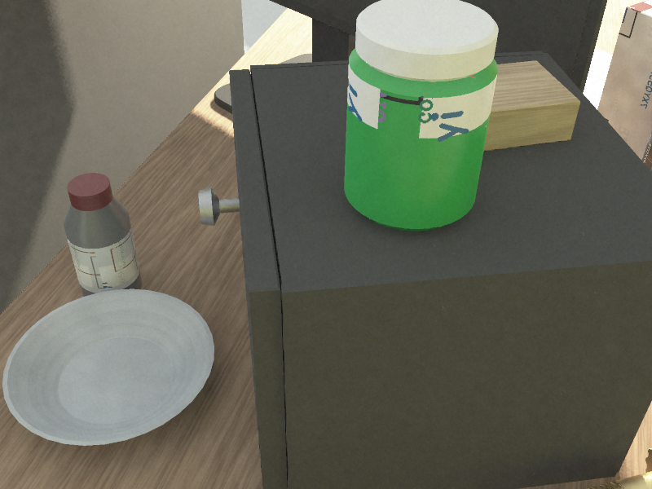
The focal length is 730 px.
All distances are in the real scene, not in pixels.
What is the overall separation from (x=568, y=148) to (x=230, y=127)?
0.449 m

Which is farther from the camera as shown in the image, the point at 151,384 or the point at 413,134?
the point at 151,384

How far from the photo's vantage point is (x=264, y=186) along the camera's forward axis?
384mm

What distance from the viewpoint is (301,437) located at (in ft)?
1.274

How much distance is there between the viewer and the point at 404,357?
1.179 feet

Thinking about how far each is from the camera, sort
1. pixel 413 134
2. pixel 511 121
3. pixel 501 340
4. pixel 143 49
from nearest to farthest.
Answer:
pixel 413 134 < pixel 501 340 < pixel 511 121 < pixel 143 49

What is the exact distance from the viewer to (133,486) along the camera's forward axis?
1.480 ft

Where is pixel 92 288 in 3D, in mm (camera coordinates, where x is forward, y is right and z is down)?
(560, -180, 34)

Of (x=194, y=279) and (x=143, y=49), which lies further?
(x=143, y=49)

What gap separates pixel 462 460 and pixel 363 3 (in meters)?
0.455

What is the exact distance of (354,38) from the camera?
29.86 inches

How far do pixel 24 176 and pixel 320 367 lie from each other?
615 millimetres

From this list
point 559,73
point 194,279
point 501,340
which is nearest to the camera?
point 501,340

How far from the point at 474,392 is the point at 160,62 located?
86.1 centimetres

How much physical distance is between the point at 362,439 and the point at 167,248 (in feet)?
0.979

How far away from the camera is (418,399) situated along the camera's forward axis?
1.254ft

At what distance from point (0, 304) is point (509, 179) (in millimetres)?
670

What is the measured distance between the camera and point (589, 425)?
42.1 centimetres

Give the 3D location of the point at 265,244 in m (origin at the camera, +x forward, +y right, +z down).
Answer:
(0.347, -0.029, 0.000)

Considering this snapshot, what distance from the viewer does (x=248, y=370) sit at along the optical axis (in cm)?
52.4

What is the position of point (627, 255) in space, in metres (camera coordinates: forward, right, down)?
(0.343, 0.142, 0.005)

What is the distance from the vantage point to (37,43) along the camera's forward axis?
82.0cm
